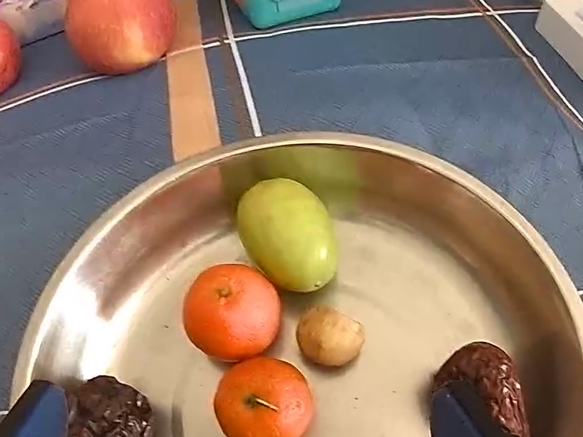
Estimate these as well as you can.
Query: If pixel rows were numbered from the bottom of the photo upward, which of the small brown nut-looking fruit at (330, 339) or the white power strip would sit on a higher-numbered row?
Result: the white power strip
Query: Would 'it's to the left of the white power strip' be a correct hint for locating the small brown nut-looking fruit at (330, 339) in this photo?
Result: yes
Query: Would the left-right distance between the small brown nut-looking fruit at (330, 339) and the white power strip start shrinking if the small brown nut-looking fruit at (330, 339) rolled toward the left of the picture?
Result: no
Query: Trimming the image from the top edge downward, which of the white power strip or the small brown nut-looking fruit at (330, 339) stays visible longer?
Result: the small brown nut-looking fruit
